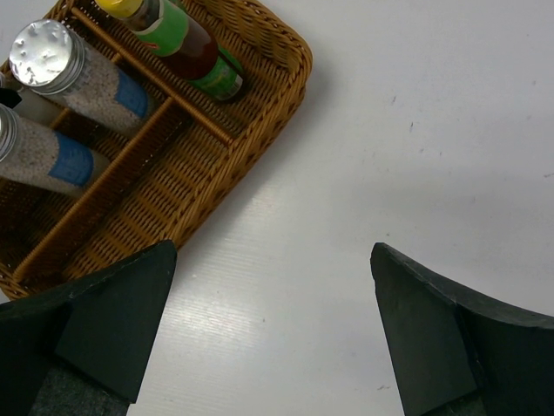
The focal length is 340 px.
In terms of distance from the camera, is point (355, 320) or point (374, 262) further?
point (355, 320)

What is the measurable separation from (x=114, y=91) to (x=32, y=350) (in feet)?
1.00

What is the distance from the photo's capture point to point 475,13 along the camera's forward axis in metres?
0.38

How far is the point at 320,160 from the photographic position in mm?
385

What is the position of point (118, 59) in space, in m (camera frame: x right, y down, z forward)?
(-0.175, -0.164, 0.378)

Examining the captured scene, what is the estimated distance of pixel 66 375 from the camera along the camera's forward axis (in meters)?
0.08

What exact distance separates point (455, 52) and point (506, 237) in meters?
0.21

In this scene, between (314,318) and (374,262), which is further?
(314,318)

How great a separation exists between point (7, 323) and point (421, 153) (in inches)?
14.89

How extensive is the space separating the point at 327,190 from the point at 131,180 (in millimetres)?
226

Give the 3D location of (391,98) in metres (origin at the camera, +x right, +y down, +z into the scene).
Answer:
(0.129, -0.124, 0.381)

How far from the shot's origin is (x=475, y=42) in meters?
0.37

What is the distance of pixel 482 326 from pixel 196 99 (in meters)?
0.40

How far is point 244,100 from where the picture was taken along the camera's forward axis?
0.40m

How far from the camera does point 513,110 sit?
35.9 cm

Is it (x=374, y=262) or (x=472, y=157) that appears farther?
(x=472, y=157)

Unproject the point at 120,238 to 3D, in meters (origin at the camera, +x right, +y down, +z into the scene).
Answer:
(-0.182, 0.036, 0.401)

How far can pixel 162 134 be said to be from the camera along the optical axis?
15.22 inches

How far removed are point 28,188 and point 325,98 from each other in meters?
0.36

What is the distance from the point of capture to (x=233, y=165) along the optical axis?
1.097 feet

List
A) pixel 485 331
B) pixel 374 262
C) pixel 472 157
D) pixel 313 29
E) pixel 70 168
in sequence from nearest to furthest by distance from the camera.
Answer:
pixel 485 331 → pixel 374 262 → pixel 70 168 → pixel 472 157 → pixel 313 29

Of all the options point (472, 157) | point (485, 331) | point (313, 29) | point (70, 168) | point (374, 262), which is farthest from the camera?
point (313, 29)

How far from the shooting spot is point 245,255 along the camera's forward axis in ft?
1.26
